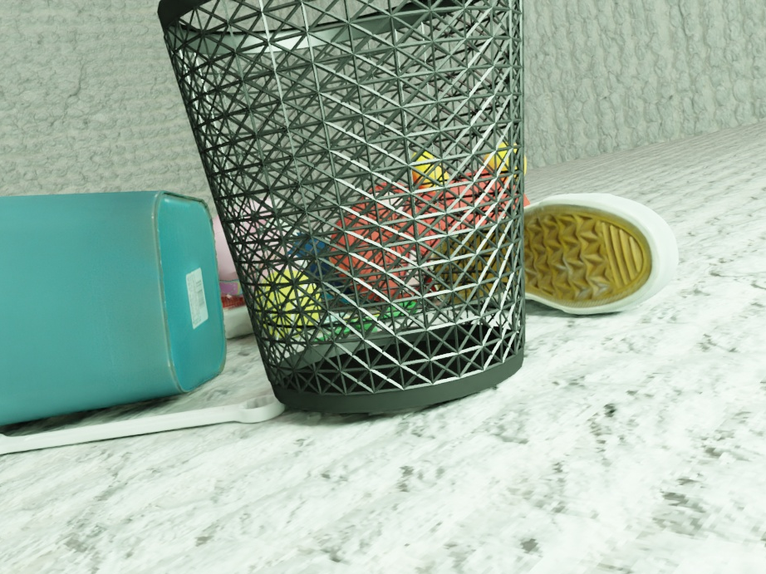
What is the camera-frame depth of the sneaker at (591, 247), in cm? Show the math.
Opposite edges: (523, 256), (679, 256)
True span across the view ≈ 12.2 cm
Apparent span = 679 − 523 = 156 px
Focal length ≈ 760 px
Depth = focal length × true span / apparent span = 760 × 12.2 / 156 = 59.4 cm
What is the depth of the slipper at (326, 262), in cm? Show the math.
Opposite edges: (262, 280), (380, 267)
True span across the view ≈ 14.1 cm
Apparent span = √((380 − 262)² + (280 − 267)²) = 119 px
Depth = focal length × true span / apparent span = 760 × 14.1 / 119 = 90.1 cm
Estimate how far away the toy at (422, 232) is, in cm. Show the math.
Opposite edges: (327, 248), (509, 248)
True span across the view ≈ 18.0 cm
Apparent span = 509 − 327 = 182 px
Depth = focal length × true span / apparent span = 760 × 18.0 / 182 = 75.2 cm
